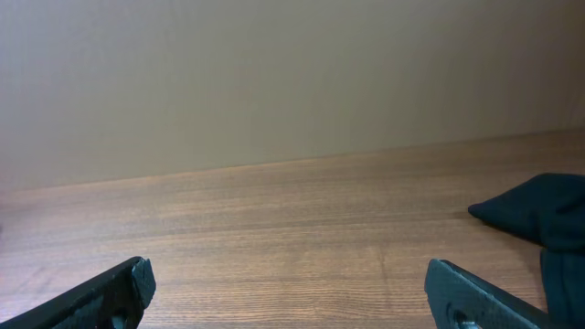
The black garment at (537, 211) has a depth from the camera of 34.3 cm.
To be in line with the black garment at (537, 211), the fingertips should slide 28.8 cm right.
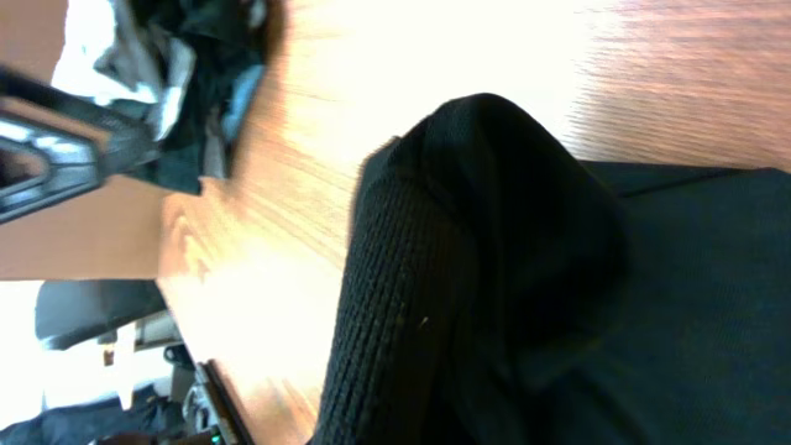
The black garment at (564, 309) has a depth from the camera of 15.8 cm.
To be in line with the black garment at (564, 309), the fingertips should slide 6.8 cm right.
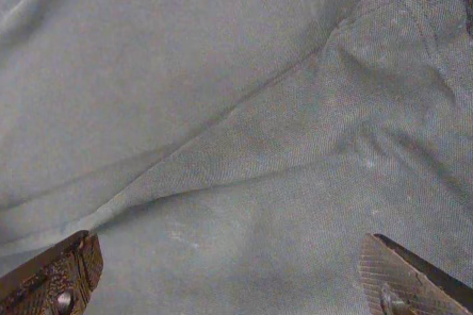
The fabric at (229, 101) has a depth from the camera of 21.7 cm.
